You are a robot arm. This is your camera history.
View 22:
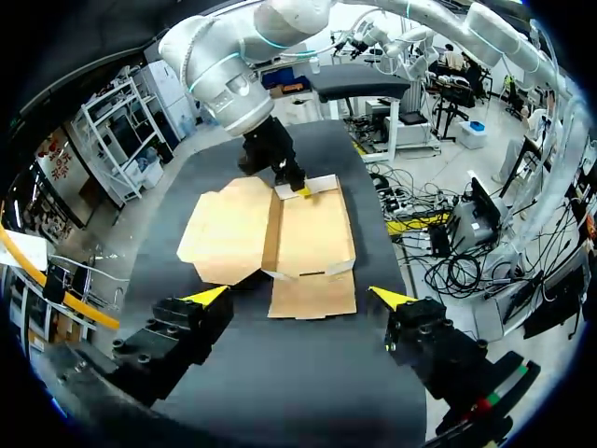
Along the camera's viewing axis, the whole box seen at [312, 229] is 0.4 m out.
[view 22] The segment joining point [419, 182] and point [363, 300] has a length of 1.5 m.
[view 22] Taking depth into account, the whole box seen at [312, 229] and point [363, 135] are 1.8 m apart.
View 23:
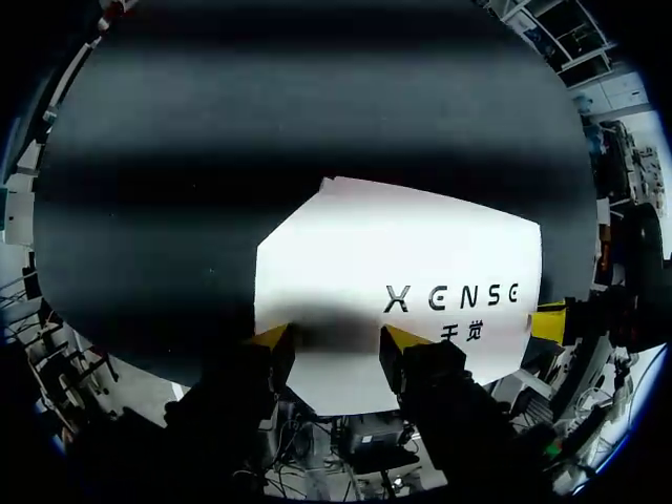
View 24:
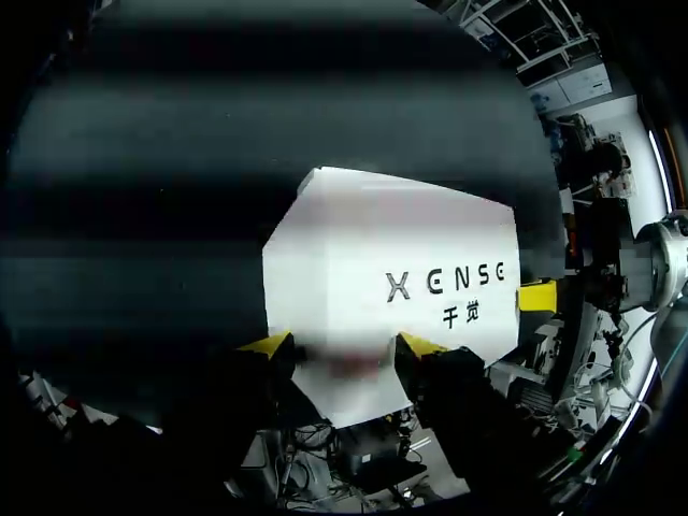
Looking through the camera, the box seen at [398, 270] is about 0.1 m away.
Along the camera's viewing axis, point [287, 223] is 0.1 m out.
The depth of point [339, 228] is 0.1 m.
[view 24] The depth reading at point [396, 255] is 0.1 m.
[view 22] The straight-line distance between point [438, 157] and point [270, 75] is 3.7 m.
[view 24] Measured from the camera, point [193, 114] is 0.1 m away.
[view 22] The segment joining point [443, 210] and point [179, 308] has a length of 1.5 m.
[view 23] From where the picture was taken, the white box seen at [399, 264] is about 0.1 m away.
